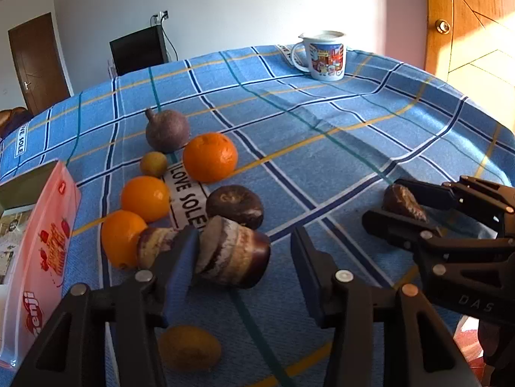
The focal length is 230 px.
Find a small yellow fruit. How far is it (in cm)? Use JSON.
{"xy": [153, 164], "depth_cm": 20.2}
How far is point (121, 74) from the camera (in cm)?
175.9
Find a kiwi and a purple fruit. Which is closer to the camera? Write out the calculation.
Kiwi: at (190, 348), depth ≈ 7.6 cm
Purple fruit: at (167, 130), depth ≈ 22.3 cm
Depths: 7.6 < 22.3
Answer: kiwi
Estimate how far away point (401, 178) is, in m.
0.152
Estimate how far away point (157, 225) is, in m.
0.163
